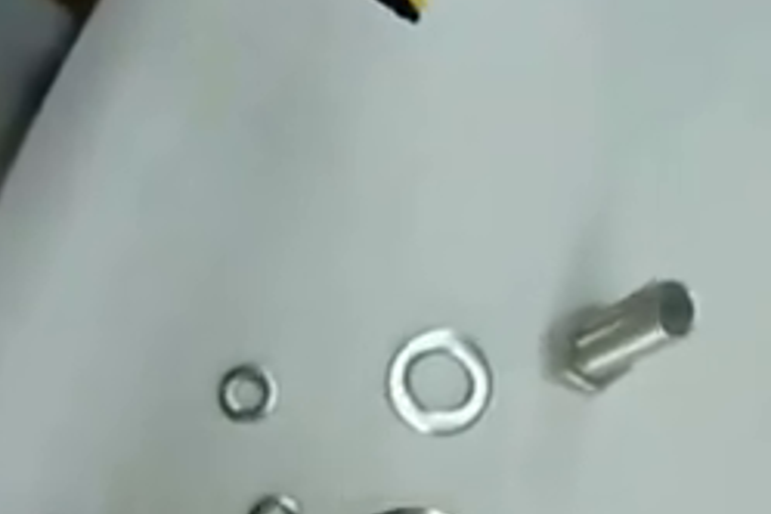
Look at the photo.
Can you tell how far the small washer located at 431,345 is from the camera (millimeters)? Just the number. 229
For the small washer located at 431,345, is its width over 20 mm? yes
